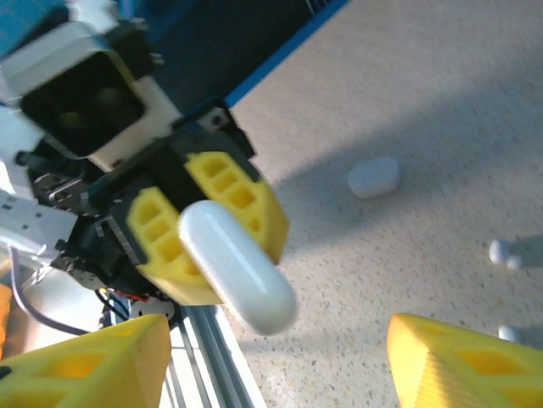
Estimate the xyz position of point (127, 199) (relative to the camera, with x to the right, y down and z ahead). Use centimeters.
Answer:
(-7.1, -0.4, 16.1)

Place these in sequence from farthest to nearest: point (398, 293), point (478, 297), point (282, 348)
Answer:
point (282, 348) > point (398, 293) > point (478, 297)

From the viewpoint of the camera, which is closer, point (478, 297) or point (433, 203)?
point (478, 297)

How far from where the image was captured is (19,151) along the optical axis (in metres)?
0.269

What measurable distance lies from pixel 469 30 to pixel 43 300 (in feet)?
2.859

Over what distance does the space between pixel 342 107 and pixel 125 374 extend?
494 mm

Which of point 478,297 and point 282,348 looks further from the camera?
point 282,348

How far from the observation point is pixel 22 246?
37.2cm

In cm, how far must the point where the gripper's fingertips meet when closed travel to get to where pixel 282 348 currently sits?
27.4

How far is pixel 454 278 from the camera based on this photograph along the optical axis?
0.296 metres

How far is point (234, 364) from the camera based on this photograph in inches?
14.22

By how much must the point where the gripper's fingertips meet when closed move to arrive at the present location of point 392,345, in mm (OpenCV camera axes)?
(31, 3, -4)

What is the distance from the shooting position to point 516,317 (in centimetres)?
25.9

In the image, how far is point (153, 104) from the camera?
6.98 inches

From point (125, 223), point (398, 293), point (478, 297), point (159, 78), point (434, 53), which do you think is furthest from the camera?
point (159, 78)

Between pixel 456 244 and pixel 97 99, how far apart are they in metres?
0.313

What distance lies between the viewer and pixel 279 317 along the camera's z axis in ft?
0.379

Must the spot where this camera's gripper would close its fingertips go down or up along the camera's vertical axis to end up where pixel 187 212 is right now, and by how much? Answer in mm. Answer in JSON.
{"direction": "up", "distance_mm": 33}

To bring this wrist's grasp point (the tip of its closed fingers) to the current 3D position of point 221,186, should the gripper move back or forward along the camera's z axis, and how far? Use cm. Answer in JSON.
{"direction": "forward", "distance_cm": 6.4}

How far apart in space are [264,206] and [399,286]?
0.227 meters

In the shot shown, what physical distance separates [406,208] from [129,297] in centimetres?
38.0

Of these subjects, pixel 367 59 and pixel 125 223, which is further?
pixel 367 59

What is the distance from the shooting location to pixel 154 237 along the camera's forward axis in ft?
0.495

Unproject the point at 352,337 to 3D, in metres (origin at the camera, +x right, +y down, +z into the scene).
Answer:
(0.076, 0.124, 0.314)

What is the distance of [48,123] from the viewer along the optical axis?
13.1 cm

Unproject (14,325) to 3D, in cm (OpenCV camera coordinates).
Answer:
(-51.4, 23.4, 65.5)

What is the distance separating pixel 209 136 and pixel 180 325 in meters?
0.337
